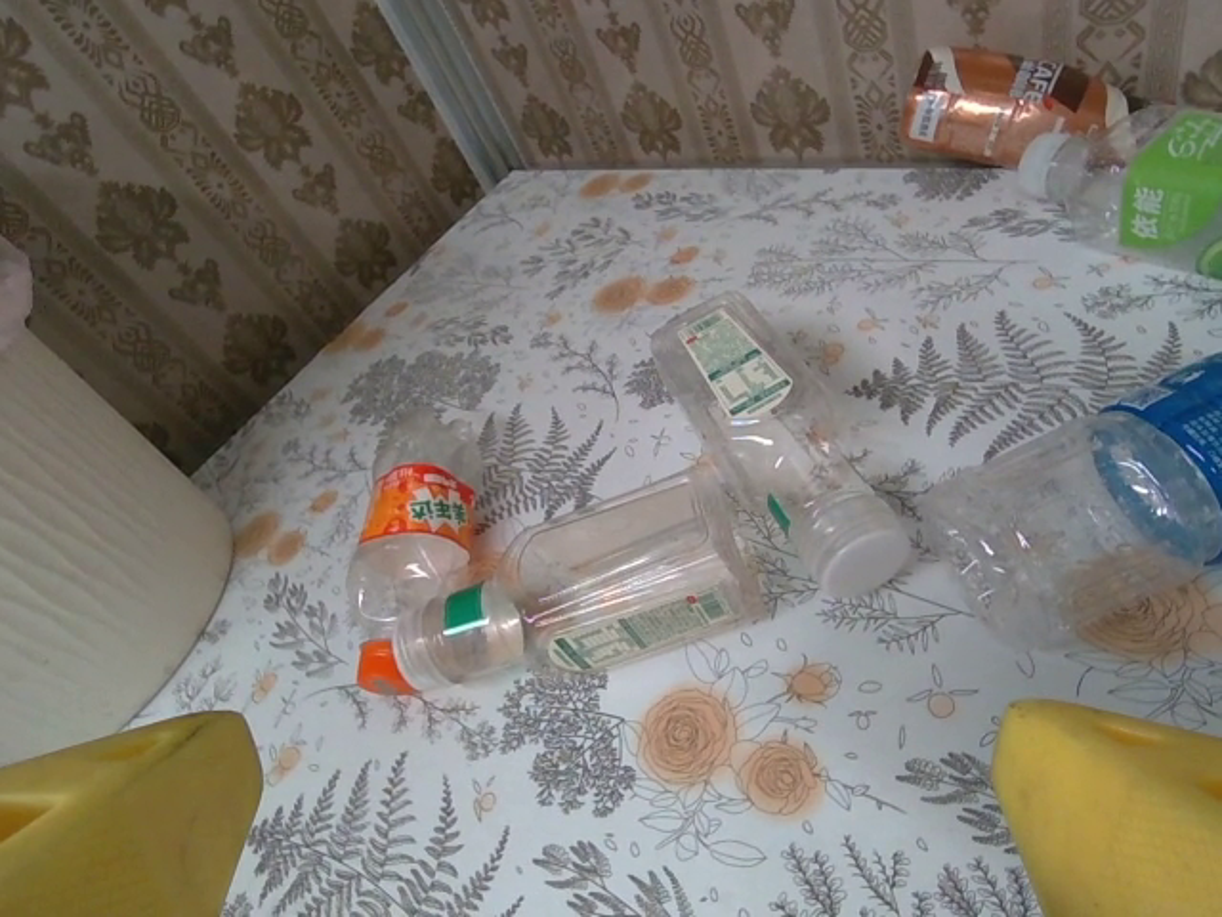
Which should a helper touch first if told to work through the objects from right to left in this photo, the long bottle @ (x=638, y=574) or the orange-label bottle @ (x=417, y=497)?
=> The long bottle.
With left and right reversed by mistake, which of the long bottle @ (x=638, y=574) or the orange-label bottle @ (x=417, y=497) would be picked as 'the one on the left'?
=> The long bottle.
